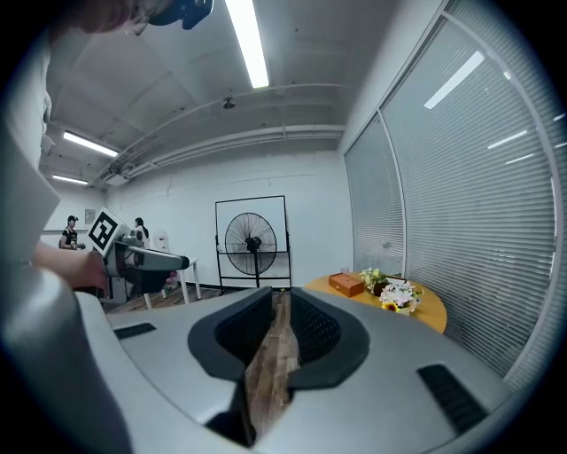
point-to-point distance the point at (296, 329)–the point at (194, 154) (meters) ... 3.2
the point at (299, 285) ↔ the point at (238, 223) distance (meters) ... 1.6
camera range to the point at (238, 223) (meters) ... 1.7
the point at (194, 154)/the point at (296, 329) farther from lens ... point at (194, 154)
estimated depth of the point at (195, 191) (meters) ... 2.6
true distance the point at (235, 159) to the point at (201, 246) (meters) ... 2.0
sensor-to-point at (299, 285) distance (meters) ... 2.4
